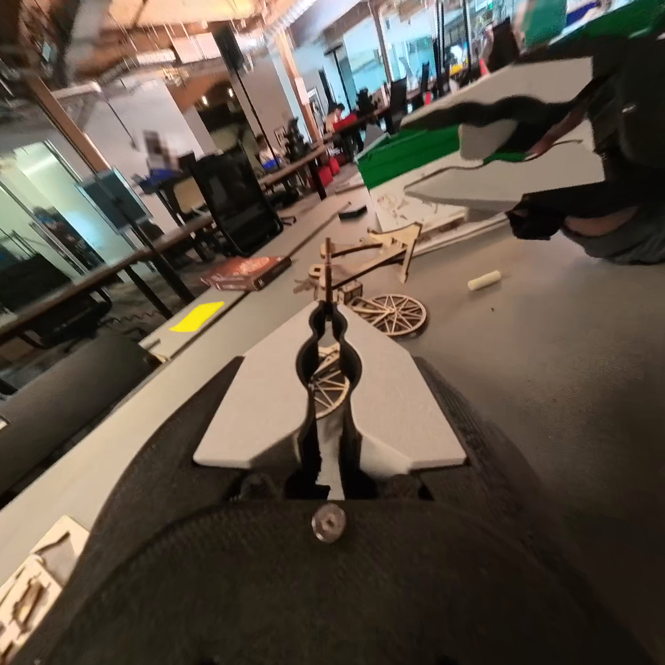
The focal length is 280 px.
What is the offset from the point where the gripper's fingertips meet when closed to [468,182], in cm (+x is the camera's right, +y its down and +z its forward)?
(7.7, -7.0, 0.6)

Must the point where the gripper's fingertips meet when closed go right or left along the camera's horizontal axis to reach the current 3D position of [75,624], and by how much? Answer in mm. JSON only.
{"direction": "left", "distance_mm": 38}

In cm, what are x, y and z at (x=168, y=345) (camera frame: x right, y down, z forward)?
(-27.1, 2.1, 46.0)

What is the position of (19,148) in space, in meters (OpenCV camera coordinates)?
(-4.579, -2.685, 4.078)

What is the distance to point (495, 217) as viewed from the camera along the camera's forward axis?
1.111 feet

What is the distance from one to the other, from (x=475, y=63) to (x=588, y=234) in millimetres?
6269

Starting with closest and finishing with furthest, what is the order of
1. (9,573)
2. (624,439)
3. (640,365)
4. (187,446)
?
1. (187,446)
2. (624,439)
3. (640,365)
4. (9,573)

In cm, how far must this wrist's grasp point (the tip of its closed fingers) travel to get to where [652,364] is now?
18.0

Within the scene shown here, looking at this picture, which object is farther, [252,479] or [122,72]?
[122,72]

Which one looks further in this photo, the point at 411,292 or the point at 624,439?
the point at 411,292

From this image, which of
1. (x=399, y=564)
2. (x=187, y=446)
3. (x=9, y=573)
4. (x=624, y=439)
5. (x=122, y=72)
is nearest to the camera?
(x=399, y=564)

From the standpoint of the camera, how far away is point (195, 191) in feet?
7.87

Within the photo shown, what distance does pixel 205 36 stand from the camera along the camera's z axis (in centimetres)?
495.9

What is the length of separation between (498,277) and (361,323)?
203 mm

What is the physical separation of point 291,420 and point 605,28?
1454 mm

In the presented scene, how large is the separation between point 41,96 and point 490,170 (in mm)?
5638

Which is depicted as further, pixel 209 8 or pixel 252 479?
pixel 209 8

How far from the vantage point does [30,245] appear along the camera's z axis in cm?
449.1

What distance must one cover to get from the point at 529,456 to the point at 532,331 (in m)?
0.10

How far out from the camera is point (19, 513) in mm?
272

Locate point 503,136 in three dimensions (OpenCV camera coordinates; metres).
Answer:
(0.116, -0.133, 0.190)

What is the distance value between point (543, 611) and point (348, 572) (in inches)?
1.13

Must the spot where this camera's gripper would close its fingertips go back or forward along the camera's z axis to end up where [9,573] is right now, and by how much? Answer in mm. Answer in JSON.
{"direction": "forward", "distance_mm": 67}

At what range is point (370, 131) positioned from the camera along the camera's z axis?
3874 millimetres

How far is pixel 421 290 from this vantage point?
29.7cm

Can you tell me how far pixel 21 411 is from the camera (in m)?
0.38

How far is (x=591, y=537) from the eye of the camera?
0.12 m
